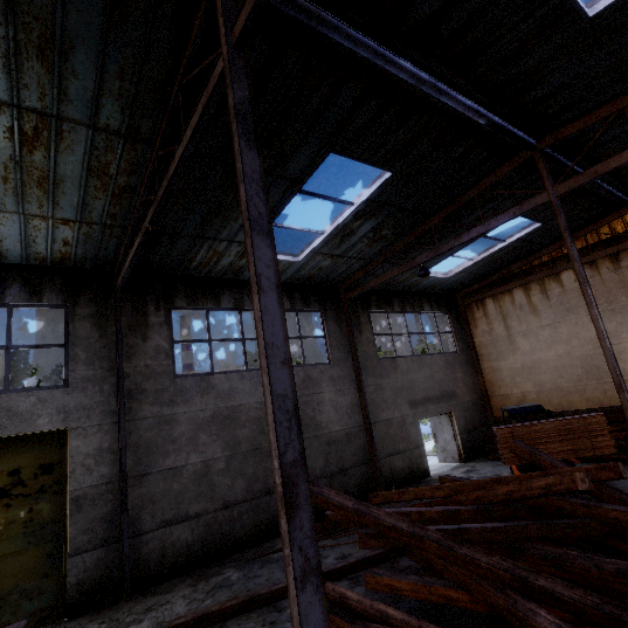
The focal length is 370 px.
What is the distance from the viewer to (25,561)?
7988mm

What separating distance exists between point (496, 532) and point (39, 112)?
9.44m

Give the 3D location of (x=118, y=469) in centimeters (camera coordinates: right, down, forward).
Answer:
(-470, 375, 916)

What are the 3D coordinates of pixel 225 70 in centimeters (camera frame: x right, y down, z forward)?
(-93, -256, 392)

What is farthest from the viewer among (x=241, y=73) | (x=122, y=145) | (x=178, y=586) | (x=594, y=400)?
(x=594, y=400)

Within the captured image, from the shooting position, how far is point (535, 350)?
16.6m

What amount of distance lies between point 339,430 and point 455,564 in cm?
811

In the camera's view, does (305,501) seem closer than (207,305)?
Yes

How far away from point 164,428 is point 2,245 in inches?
223

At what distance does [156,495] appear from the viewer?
945cm

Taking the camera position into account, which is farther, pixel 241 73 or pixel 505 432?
pixel 505 432

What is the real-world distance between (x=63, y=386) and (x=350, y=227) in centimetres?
844

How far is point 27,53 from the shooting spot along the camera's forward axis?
16.3 ft

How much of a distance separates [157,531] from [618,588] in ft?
29.8

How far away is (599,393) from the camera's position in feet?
48.1

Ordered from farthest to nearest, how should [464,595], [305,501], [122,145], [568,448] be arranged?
[568,448] > [122,145] > [464,595] > [305,501]

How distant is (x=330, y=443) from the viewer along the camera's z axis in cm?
1272

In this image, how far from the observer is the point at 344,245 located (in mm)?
11876

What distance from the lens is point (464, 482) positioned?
7.63m

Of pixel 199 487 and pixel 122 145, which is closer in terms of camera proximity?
pixel 122 145

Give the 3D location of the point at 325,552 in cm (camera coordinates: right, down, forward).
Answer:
(29, 580, 917)

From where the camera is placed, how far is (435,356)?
17.2 meters

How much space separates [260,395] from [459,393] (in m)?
10.3
